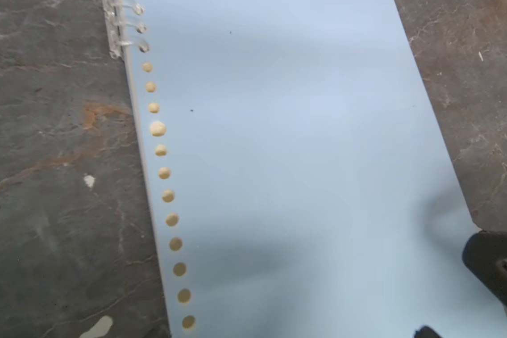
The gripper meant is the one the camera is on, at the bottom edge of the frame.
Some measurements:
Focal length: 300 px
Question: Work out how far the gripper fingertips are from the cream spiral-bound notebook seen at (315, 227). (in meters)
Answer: 0.063 metres

